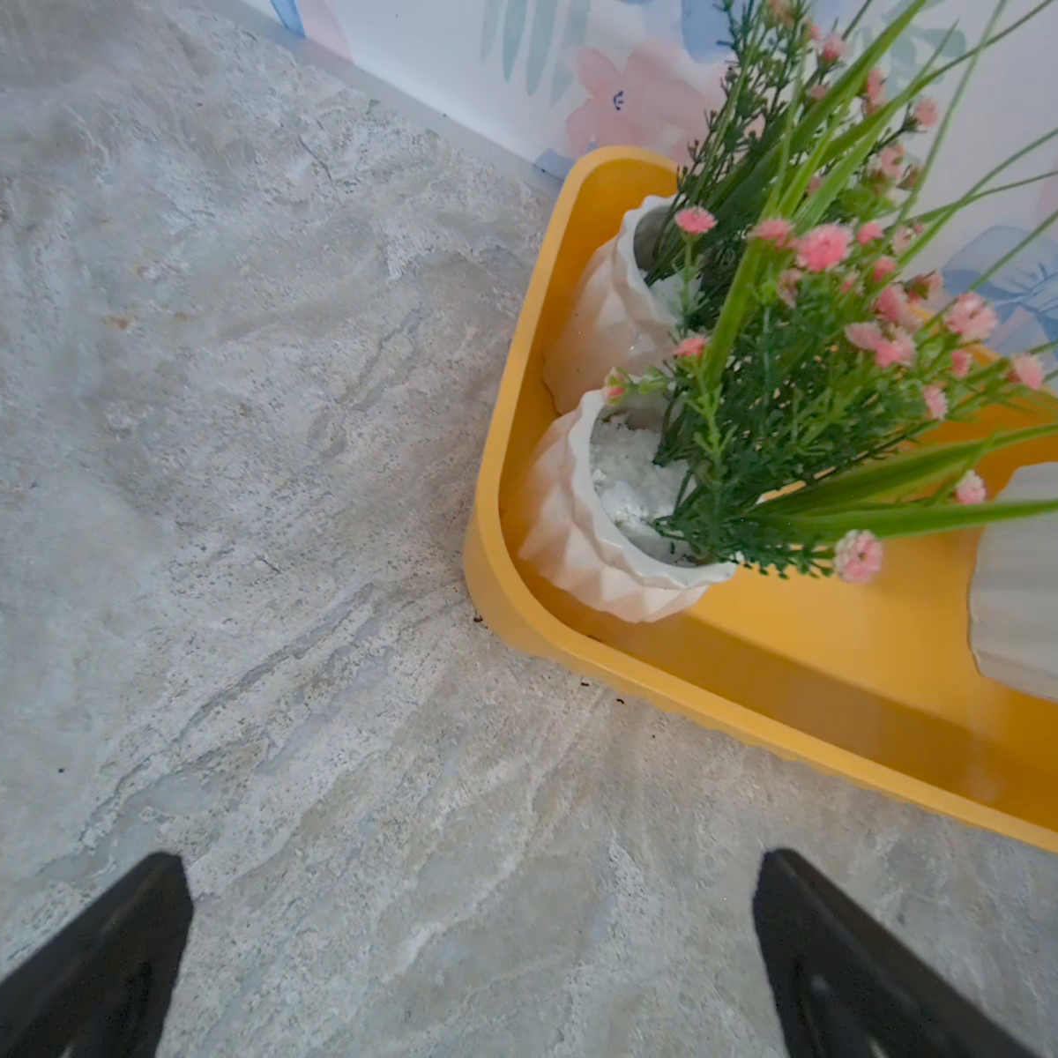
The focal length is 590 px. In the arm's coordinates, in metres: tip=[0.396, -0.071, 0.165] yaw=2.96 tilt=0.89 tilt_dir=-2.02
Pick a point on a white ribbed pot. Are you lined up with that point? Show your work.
White ribbed pot: pixel (577, 548)
Spot straight below the gripper: (353, 826)
Gap right in the picture ≈ 0.067 m
Gap up in the picture ≈ 0.090 m
Picture right, in the arm's axes = (cos(yaw), sin(yaw)) = (cos(2.96), sin(2.96)) = (-0.984, 0.181)
Picture up, in the arm's axes = (-sin(yaw), cos(yaw)) = (-0.181, -0.984)
Move = gap right * picture right + gap up * picture up = 0.067 * (-0.984, 0.181) + 0.090 * (-0.181, -0.984) = (-0.082, -0.076) m
Goal = tip + move = (0.396, -0.071) + (-0.082, -0.076) = (0.314, -0.147) m
Distance to move = sqrt((-0.082)^2 + (-0.076)^2) = 0.112 m
Lined up (within 0.02 m)? 0.112 >= 0.02, so no
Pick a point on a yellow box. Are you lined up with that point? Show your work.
Yellow box: pixel (830, 670)
Spot straight below the gripper: (353, 826)
Gap right in the picture ≈ 0.249 m
Gap up in the picture ≈ 0.068 m
Picture right, in the arm's axes = (cos(yaw), sin(yaw)) = (cos(2.96), sin(2.96)) = (-0.984, 0.181)
Picture up, in the arm's axes = (-sin(yaw), cos(yaw)) = (-0.181, -0.984)
Move = gap right * picture right + gap up * picture up = 0.249 * (-0.984, 0.181) + 0.068 * (-0.181, -0.984) = (-0.257, -0.022) m
Goal = tip + move = (0.396, -0.071) + (-0.257, -0.022) = (0.139, -0.093) m
Distance to move = sqrt((-0.257)^2 + (-0.022)^2) = 0.258 m
Lined up (within 0.02 m)? 0.258 >= 0.02, so no
